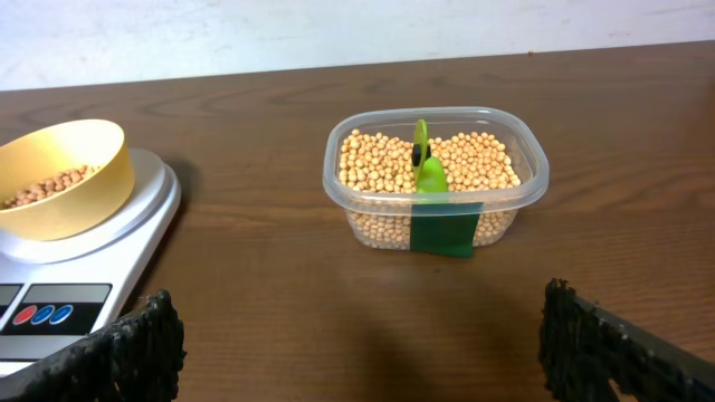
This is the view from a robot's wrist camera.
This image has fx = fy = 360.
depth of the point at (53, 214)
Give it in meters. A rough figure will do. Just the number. 0.25
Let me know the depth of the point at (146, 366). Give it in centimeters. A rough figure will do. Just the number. 8
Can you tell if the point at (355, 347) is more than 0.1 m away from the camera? yes
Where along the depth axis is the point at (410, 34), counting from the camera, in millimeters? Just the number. 545
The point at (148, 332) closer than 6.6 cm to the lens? no
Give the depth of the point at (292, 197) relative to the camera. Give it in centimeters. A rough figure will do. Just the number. 35
